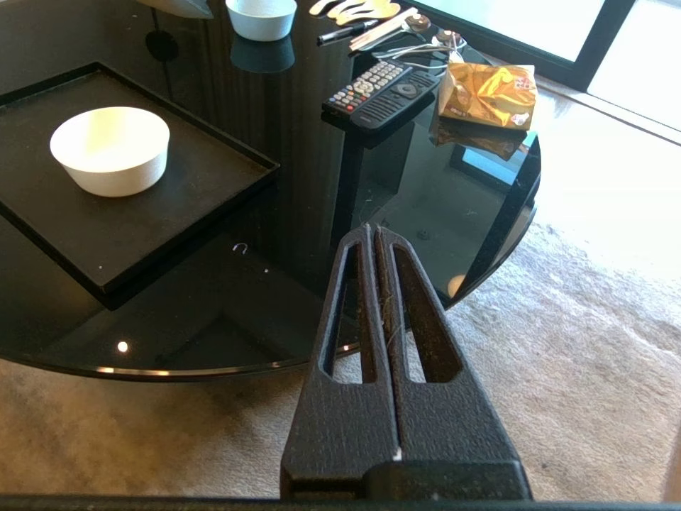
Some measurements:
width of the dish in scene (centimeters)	12.2
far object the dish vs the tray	dish
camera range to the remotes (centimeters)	69.4
